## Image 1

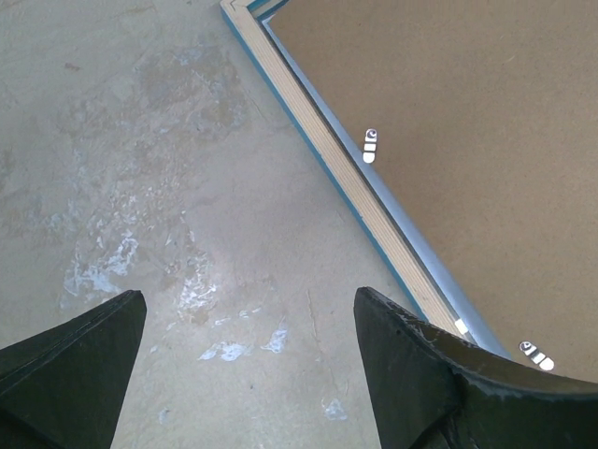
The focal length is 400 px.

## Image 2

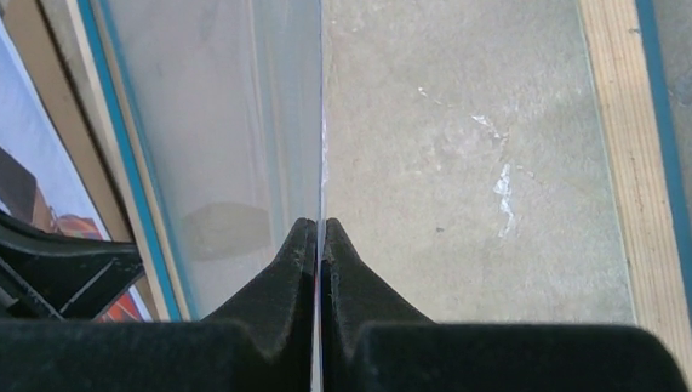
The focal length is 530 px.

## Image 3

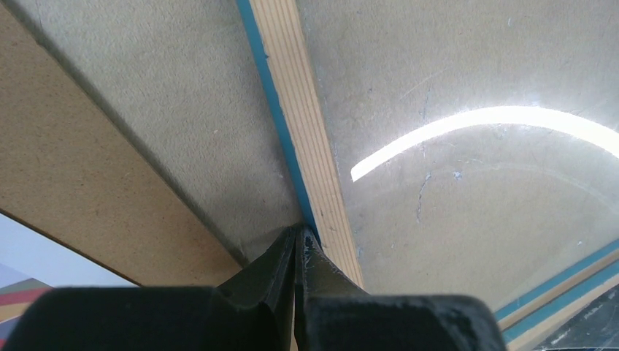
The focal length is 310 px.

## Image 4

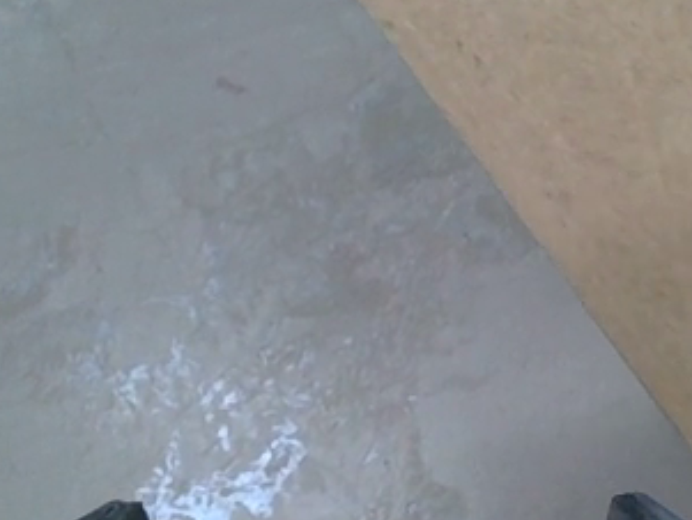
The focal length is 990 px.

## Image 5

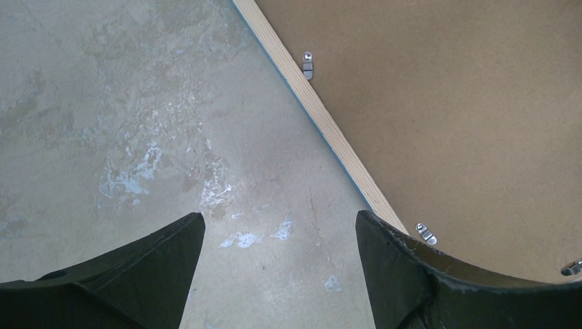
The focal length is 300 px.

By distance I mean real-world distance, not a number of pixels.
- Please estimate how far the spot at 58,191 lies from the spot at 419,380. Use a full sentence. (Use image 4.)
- distance from the spot at 58,191 to the spot at 419,380 is roughly 15.9 cm
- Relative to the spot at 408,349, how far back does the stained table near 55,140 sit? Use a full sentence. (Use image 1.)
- Compared with the spot at 408,349, the stained table near 55,140 is farther from the lens by 20.4 cm.
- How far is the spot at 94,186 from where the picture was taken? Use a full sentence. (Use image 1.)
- Measured from the camera, the spot at 94,186 is 30.1 cm away.
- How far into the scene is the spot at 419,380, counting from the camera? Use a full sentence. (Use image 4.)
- Along the camera's viewing axis, the spot at 419,380 is 35.6 cm out.
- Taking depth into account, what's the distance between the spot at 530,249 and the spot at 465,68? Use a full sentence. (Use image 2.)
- The spot at 465,68 lies at a distance from the spot at 530,249 of about 7.4 cm.
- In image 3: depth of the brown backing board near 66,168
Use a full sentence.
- The brown backing board near 66,168 is at a depth of 10.4 cm.
